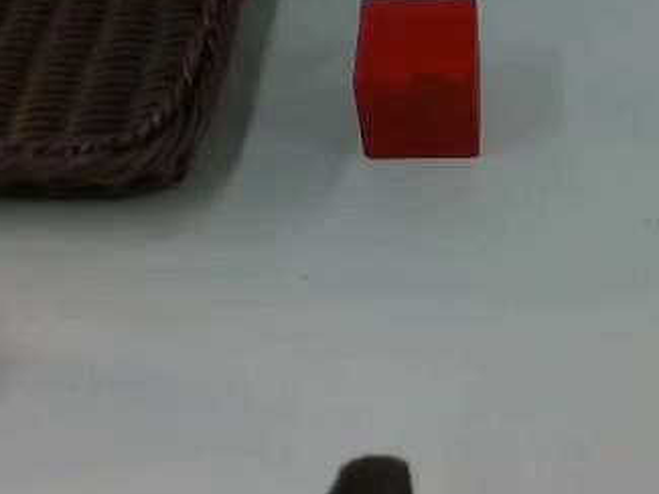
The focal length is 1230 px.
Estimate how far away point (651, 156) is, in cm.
51.6
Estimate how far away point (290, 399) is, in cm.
44.7
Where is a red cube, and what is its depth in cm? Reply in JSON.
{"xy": [418, 43], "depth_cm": 49.3}
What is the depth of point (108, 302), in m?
0.48
